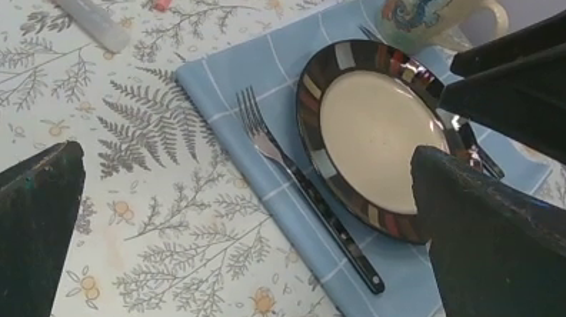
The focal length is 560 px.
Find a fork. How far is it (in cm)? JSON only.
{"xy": [306, 186], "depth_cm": 49.7}
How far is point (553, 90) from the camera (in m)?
0.255
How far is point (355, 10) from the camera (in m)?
0.663
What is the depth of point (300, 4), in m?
0.636
